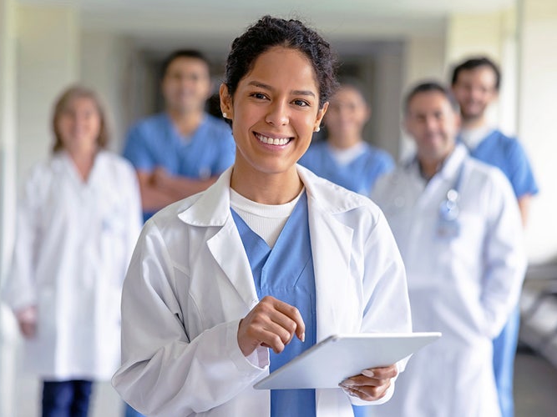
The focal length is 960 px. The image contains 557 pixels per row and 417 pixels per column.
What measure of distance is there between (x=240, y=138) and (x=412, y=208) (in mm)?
1565

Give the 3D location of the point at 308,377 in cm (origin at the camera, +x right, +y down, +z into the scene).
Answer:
(5, 26, 148)

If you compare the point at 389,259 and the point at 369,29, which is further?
the point at 369,29

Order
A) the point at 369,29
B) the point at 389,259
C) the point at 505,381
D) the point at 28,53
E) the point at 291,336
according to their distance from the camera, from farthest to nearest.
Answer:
the point at 369,29
the point at 28,53
the point at 505,381
the point at 389,259
the point at 291,336

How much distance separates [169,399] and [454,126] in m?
1.91

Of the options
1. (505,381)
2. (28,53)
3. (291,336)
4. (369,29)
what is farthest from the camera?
(369,29)

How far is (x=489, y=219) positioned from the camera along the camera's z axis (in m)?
3.06

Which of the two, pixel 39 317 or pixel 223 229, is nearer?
pixel 223 229

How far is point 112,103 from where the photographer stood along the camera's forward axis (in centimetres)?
1015

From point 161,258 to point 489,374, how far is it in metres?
1.72

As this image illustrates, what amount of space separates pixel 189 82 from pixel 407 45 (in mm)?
6642

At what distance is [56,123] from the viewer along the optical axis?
3920 millimetres

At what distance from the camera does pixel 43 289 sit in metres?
3.75

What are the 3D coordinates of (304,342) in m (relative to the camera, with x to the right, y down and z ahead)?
(0.04, 0.22, 1.58)

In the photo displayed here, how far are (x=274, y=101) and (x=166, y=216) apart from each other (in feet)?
0.87

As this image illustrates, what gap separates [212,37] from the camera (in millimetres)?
10134

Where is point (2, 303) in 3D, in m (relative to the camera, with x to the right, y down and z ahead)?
(-2.05, 0.71, 7.15)

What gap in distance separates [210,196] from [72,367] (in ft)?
7.47

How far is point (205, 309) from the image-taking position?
158 cm

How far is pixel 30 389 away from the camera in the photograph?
17.2 ft

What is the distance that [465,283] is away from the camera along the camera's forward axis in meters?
3.01

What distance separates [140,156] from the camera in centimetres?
400

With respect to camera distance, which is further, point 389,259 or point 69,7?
point 69,7
